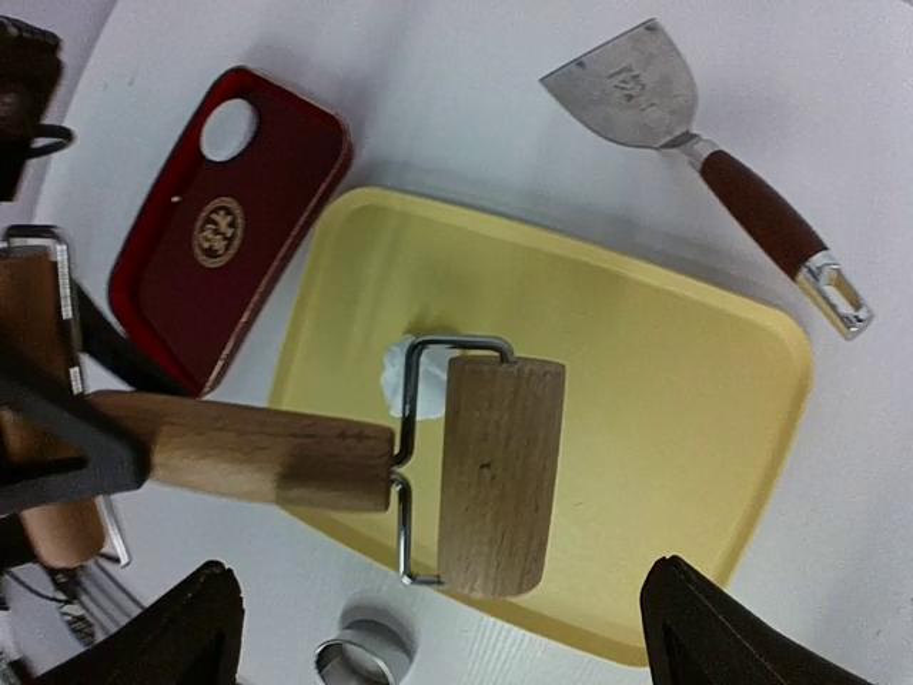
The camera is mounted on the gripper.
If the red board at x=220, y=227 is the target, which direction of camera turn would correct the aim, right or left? left
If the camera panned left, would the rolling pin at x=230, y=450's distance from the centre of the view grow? no
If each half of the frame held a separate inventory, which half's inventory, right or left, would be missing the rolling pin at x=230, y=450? right
